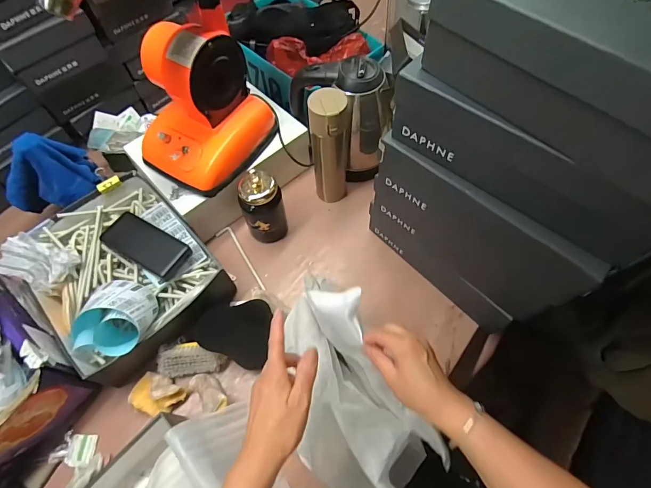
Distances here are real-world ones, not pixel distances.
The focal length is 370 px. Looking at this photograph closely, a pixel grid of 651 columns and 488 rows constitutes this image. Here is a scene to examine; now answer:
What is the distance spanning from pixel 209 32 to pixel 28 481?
2.393ft

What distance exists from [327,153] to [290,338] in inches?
13.01

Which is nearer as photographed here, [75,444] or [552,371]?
[75,444]

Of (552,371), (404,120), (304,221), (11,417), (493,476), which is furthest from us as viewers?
(552,371)

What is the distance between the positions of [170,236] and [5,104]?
1.396ft

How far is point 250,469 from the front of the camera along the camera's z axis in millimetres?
346

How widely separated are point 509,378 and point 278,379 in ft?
2.61

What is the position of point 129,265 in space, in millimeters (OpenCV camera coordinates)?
(-353, 38, 665)

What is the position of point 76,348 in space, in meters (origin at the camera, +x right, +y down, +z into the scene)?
(-0.384, 0.162, 0.569)

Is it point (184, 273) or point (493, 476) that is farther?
point (184, 273)

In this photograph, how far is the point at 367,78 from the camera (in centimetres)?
64.7

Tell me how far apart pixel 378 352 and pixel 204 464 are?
0.854 ft

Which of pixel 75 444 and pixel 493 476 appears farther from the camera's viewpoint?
pixel 75 444

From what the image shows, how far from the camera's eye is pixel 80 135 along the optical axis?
0.84 meters

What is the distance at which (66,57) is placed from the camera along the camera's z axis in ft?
2.29

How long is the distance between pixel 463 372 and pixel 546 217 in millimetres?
339

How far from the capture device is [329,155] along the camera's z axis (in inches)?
26.52

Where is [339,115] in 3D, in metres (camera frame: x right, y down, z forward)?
(0.023, -0.204, 0.588)

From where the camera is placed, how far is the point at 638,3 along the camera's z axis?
288mm

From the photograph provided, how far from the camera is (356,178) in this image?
78.7 centimetres

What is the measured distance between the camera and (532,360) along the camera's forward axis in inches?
34.97

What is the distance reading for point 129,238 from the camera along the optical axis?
2.181 ft

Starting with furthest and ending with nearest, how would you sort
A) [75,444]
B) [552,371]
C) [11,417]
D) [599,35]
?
[552,371]
[75,444]
[11,417]
[599,35]
